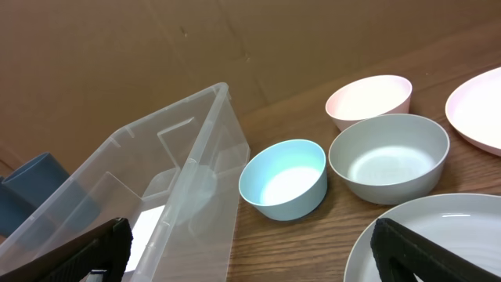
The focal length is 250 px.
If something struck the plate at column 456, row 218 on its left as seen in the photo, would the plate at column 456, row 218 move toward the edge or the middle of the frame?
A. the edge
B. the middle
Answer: A.
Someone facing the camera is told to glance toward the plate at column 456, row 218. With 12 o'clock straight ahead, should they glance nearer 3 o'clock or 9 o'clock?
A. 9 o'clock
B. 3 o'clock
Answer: A.
